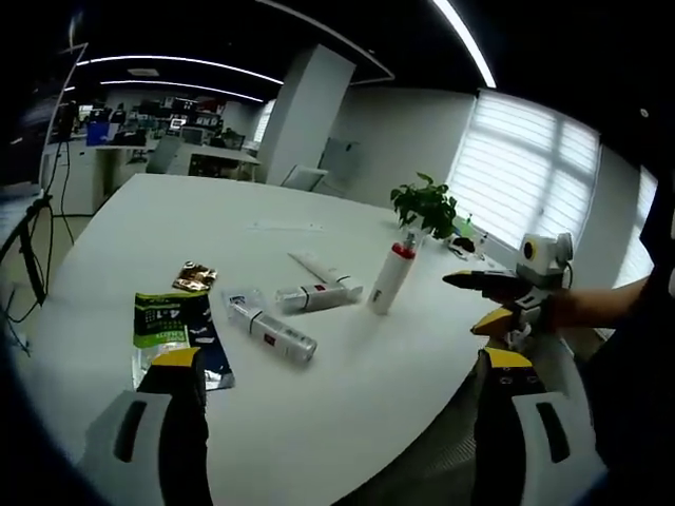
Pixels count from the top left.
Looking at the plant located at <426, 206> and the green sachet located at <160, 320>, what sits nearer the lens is the green sachet.
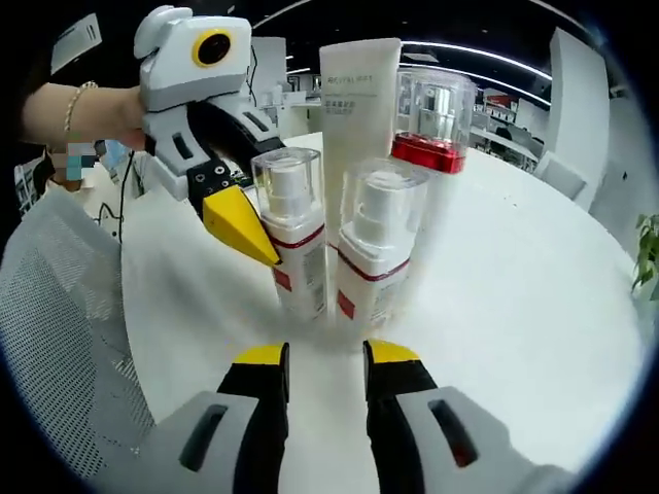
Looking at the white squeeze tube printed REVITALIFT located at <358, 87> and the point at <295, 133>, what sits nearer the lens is the white squeeze tube printed REVITALIFT located at <358, 87>.
